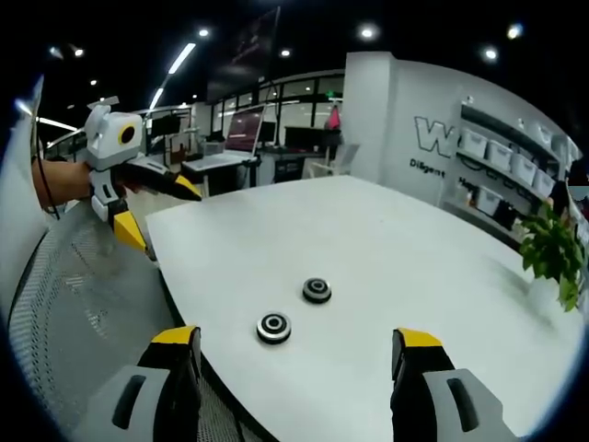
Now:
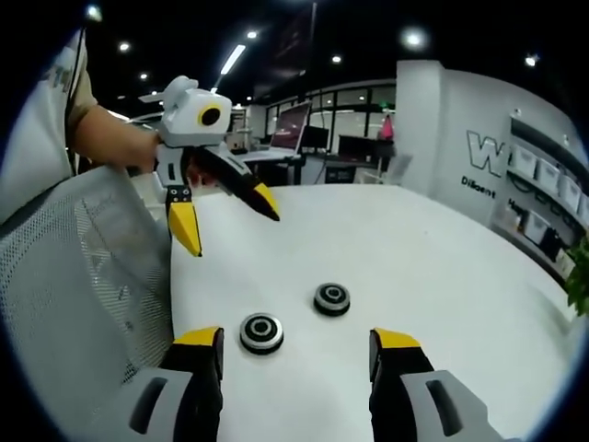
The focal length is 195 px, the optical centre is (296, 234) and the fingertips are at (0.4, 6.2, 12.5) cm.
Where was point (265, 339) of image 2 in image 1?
[277, 332]
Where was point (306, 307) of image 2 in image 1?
[297, 298]
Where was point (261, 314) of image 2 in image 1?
[272, 312]
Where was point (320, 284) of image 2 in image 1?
[306, 280]
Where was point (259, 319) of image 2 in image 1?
[272, 316]
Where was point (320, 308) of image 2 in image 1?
[309, 298]
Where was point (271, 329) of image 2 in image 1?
[282, 323]
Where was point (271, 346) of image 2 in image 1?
[281, 337]
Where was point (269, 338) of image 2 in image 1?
[280, 331]
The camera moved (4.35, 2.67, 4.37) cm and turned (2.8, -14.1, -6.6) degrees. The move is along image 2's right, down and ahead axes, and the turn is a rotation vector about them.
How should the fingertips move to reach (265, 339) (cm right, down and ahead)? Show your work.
Match in image 1: (277, 332)
Lens distortion: large, but it has little effect on this depth
With the camera's turn undone = (277, 332) rotated by (-2.8, 14.1, 6.6) degrees = (313, 344)
Disparity in x = 313 − 265 = 48 px
Pixels from centre = 313 − 296 = 17 px
Depth = (focal length × move right − pixels from centre × move ahead) ÷ disparity = (195 × 4.35 − 17 × 4.37) ÷ 48 = (848.25 − 74.29) ÷ 48 = 773.96 ÷ 48 = 16.1 cm
Right of the camera ≈ -2.9 cm
Down from the camera ≈ 9.8 cm
From the fingertips = (right, down, depth) − fingertips = (-2.9, 9.8, 16.1) − (0.4, 6.2, 12.5) = (-3.3, 3.6, 3.6) cm
Would the fingertips close on that exact spot? no
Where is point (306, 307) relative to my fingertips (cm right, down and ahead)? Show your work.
Match in image 1: (297, 298)
Lens distortion: small
With the camera's turn undone = (297, 298) rotated by (-2.8, 14.1, 6.6) degrees = (338, 313)
Disparity in x = 338 − 306 = 32 px
Pixels from centre = 338 − 296 = 42 px
Depth = (focal length × move right − pixels from centre × move ahead) ÷ disparity = (195 × 4.35 − 42 × 4.37) ÷ 32 = (848.25 − 183.54) ÷ 32 = 664.71 ÷ 32 = 20.8 cm
Right of the camera ≈ 1.0 cm
Down from the camera ≈ 8.2 cm
From the fingertips = (right, down, depth) − fingertips = (1.0, 8.2, 20.8) − (0.4, 6.2, 12.5) = (0.6, 2.0, 8.3) cm
Would the fingertips close on that exact spot? no
